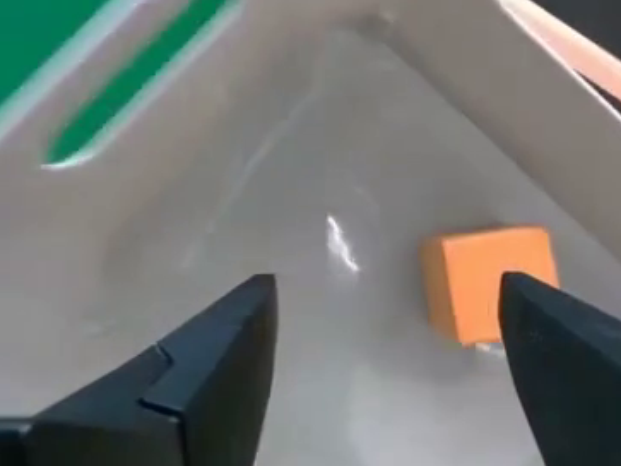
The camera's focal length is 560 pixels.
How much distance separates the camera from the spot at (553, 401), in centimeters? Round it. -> 9 cm
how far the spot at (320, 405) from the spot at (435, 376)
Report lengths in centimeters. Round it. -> 4 cm
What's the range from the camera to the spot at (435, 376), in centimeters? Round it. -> 18 cm
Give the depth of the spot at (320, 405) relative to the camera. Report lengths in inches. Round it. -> 7 in
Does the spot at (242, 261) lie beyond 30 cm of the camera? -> nope
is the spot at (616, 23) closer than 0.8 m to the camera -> yep
